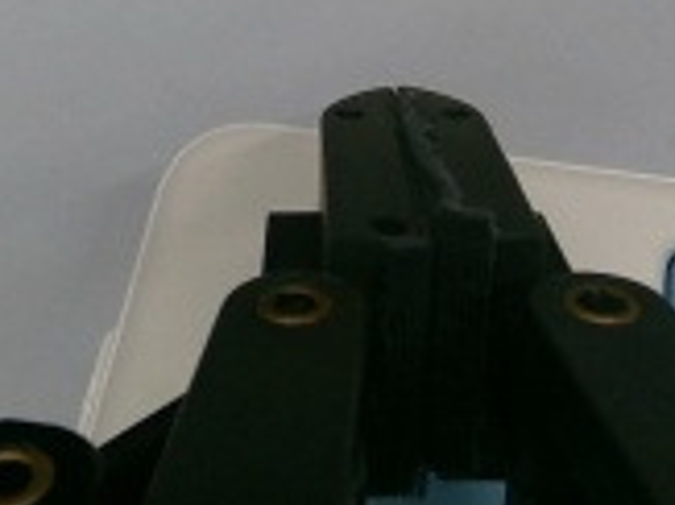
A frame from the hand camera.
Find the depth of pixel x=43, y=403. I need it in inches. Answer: 5.4 inches
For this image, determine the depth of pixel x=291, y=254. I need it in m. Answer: 0.087 meters
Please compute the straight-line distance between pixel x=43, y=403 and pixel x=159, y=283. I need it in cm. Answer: 3.8 centimeters
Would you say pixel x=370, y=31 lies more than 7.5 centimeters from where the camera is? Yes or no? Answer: yes
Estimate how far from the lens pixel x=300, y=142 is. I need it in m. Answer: 0.115 meters
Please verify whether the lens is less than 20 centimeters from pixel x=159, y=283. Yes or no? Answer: yes
